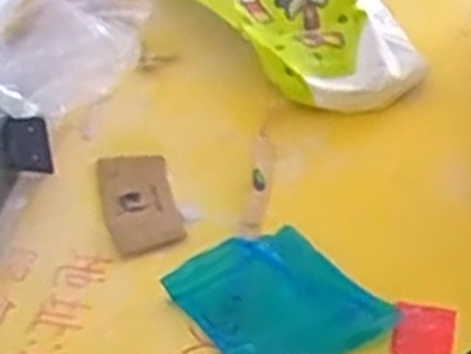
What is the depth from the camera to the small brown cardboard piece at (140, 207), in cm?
87.6
